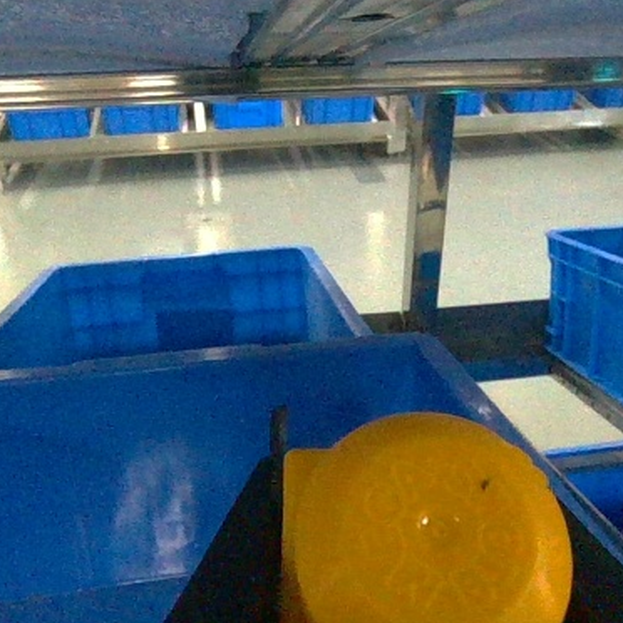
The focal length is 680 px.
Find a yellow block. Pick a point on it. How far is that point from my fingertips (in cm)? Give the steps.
Where the fingertips would meet: pixel (382, 480), depth ≈ 10.0 cm
Yellow block: pixel (429, 555), depth ≈ 6.4 cm
Ahead = object depth - fingertip depth = 6.4 - 10.0 = -3.6 cm
Right of the fingertips ≈ 0.1 cm
Down from the fingertips ≈ -0.1 cm
Distance = √(ahead² + right² + down²) = √((-3.6)² + 0.1² + (-0.1)²) = 3.6 cm
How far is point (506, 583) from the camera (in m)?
0.062
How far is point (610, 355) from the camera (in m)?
0.787
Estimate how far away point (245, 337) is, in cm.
88.5
